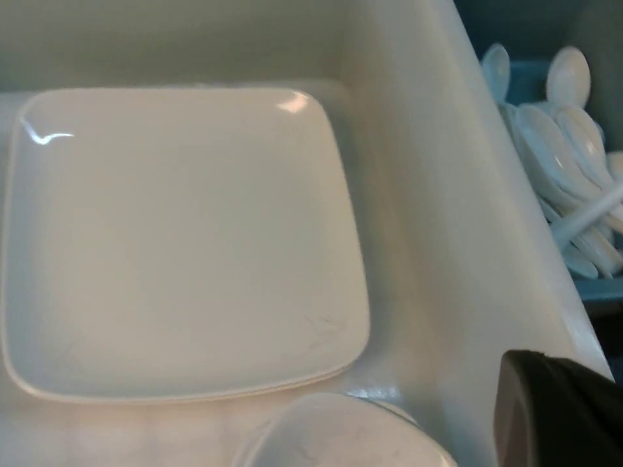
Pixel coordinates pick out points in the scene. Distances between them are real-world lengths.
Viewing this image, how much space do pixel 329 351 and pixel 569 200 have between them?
0.226 m

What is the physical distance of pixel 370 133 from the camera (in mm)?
498

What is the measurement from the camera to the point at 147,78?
494 millimetres

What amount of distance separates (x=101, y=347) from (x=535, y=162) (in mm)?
344

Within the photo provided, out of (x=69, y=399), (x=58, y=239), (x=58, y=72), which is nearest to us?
(x=69, y=399)

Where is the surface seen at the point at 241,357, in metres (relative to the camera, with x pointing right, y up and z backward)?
(-0.046, -0.082, -0.386)

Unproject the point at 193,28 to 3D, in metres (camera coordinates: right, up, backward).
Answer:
(-0.092, 0.160, -0.462)

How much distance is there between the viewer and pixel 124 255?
0.408 m

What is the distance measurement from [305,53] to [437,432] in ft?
1.054

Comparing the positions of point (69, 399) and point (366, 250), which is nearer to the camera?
point (69, 399)

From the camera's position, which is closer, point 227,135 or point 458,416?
point 458,416

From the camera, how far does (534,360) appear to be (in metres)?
0.107

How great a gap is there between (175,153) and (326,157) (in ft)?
0.376

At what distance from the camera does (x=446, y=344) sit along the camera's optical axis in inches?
15.85

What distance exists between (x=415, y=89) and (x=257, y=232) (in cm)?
15.2

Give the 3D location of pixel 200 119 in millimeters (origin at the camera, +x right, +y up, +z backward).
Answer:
(-86, 89, -458)

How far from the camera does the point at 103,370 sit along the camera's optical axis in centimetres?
36.6

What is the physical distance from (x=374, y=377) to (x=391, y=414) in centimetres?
6.8

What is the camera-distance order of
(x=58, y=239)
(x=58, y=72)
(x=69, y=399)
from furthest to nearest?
1. (x=58, y=72)
2. (x=58, y=239)
3. (x=69, y=399)

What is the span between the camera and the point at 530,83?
1.874 ft

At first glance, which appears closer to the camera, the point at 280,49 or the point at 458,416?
the point at 458,416

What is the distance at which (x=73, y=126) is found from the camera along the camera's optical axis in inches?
17.23

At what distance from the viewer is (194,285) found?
0.406 meters
